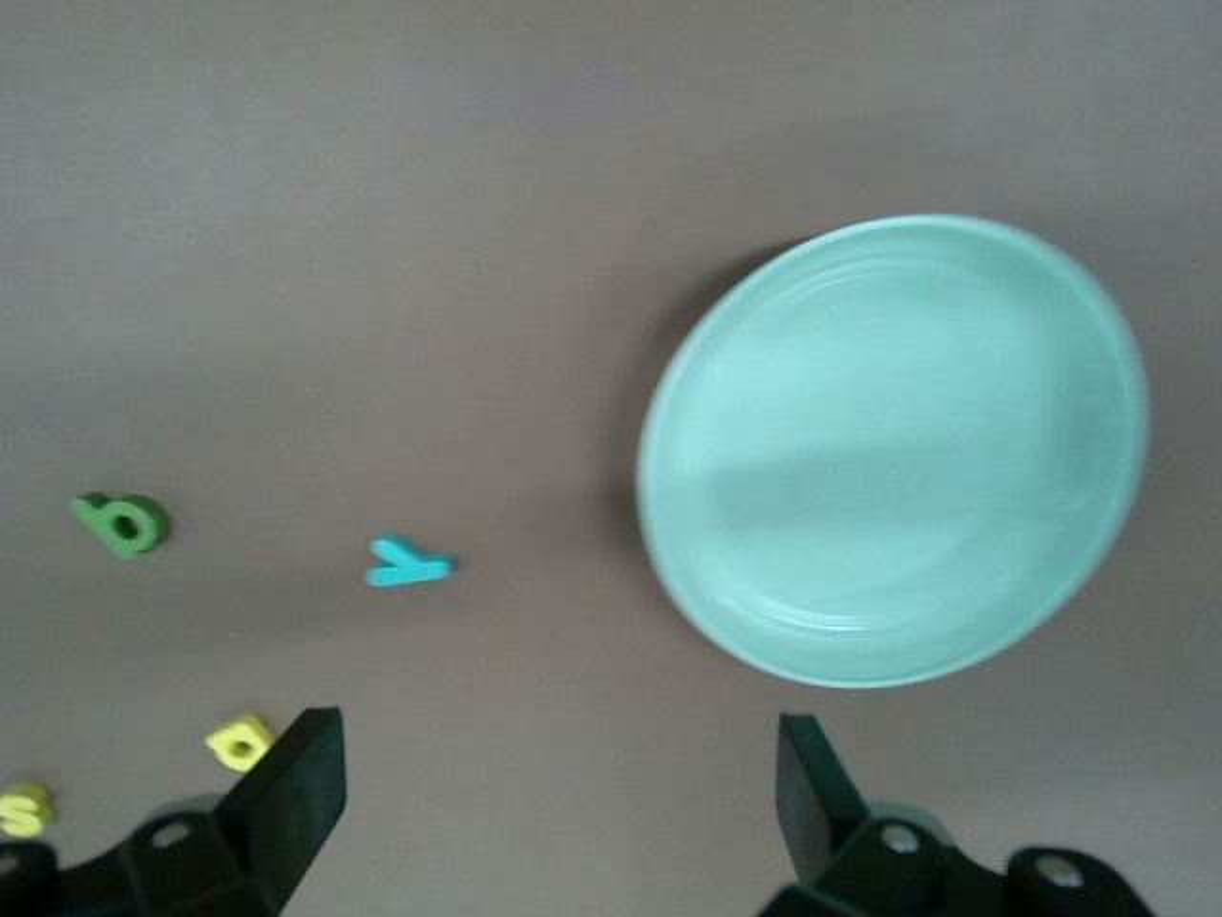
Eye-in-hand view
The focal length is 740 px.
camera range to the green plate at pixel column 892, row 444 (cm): 31
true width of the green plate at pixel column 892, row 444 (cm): 20
